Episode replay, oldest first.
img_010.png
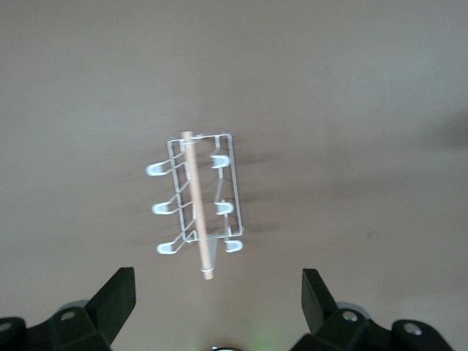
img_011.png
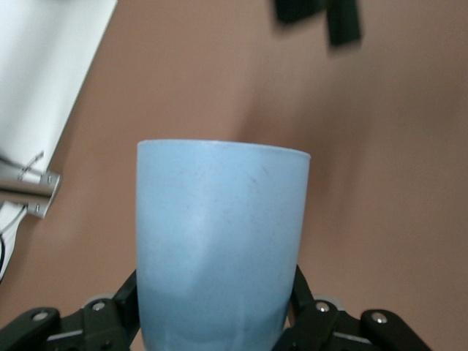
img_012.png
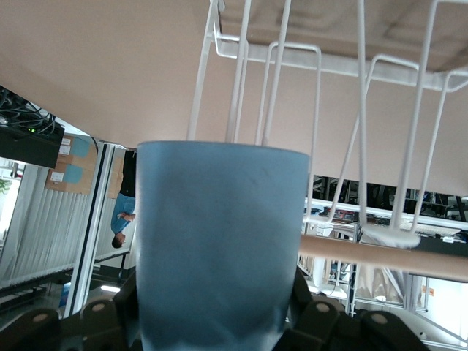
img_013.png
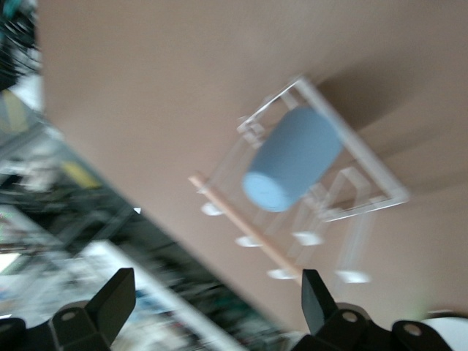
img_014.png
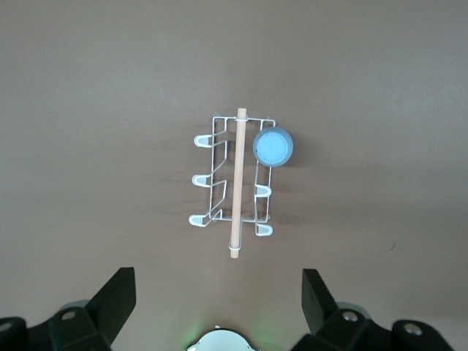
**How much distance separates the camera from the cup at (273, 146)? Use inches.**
17.9 in.

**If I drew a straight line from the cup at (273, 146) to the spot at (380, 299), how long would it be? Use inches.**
19.5 in.

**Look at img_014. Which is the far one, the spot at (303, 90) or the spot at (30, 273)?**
The spot at (30, 273).

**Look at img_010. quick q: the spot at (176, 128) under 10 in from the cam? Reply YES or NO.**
NO.

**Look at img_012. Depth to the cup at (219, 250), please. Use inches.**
4.0 in.

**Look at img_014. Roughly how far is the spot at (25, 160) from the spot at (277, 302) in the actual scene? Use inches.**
27.0 in.

